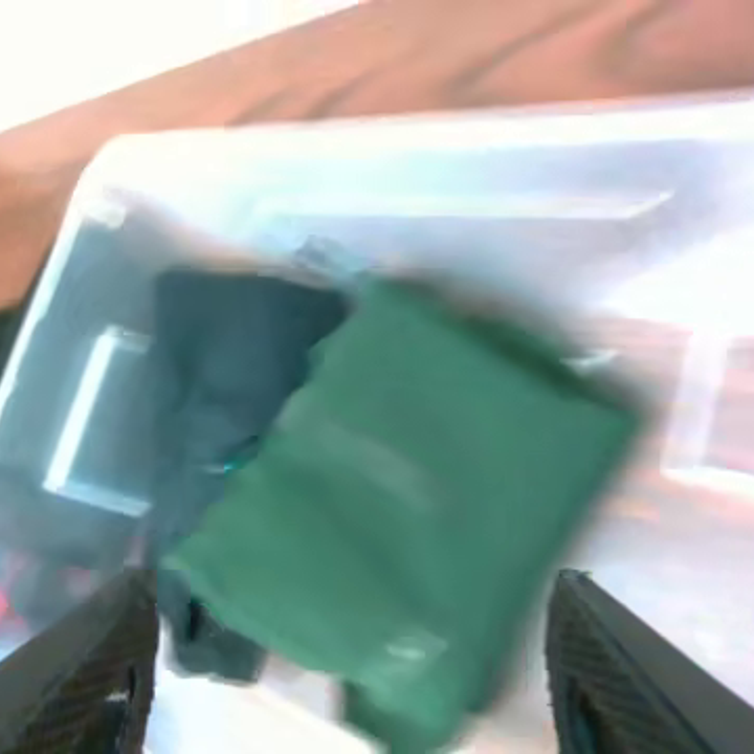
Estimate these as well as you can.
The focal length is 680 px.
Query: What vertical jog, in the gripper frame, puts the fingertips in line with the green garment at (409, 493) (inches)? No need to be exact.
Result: down 4
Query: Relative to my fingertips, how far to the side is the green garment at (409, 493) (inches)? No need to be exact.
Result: right 1
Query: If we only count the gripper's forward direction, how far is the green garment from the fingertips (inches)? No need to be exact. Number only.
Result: 7
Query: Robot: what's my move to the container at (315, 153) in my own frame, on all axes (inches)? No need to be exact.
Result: left 1 / up 1 / forward 9
